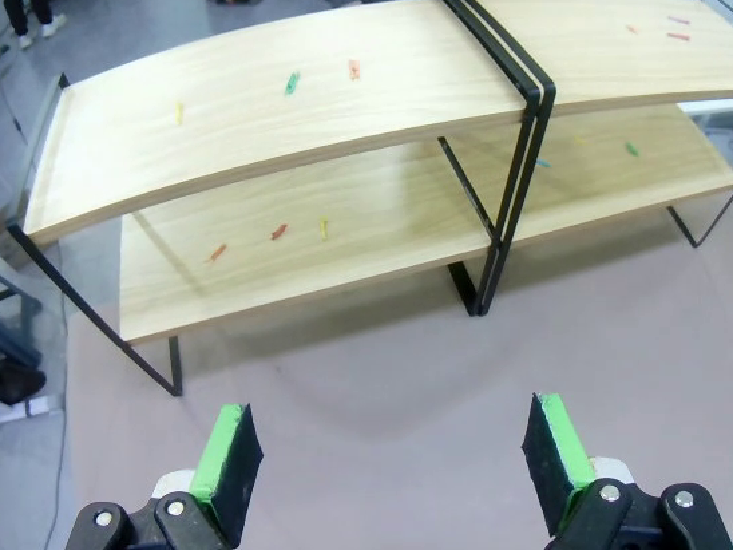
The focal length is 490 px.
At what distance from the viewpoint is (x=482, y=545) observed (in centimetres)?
47.8

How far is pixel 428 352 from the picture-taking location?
1.978ft

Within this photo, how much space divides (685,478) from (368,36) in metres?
0.628

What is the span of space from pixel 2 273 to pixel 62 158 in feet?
5.457

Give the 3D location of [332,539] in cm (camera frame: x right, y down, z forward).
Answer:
(-4.0, 29.8, 49.1)

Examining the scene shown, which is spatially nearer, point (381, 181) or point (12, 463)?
point (381, 181)

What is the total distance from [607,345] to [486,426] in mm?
204

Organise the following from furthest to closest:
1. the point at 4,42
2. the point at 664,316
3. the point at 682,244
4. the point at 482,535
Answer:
the point at 4,42 > the point at 682,244 > the point at 664,316 > the point at 482,535

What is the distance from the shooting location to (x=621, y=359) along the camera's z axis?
1.899 feet

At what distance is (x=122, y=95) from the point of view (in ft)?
1.253

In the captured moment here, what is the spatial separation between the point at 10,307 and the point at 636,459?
1923 millimetres

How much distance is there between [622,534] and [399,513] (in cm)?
47.6

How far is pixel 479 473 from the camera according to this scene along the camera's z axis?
1.714 ft

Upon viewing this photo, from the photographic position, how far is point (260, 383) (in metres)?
0.593

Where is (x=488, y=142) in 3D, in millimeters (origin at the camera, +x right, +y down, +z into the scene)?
(150, -164, 573)

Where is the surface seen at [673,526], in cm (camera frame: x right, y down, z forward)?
(6.0, 4.9, 7.2)

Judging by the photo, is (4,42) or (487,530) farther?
(4,42)

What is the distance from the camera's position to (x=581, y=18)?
418mm

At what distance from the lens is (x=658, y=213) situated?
27.48 inches

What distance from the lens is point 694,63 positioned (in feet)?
1.250

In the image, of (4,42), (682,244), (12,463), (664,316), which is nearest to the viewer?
(664,316)

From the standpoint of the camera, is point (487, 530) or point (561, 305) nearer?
point (487, 530)

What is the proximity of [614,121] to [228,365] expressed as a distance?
0.619 metres
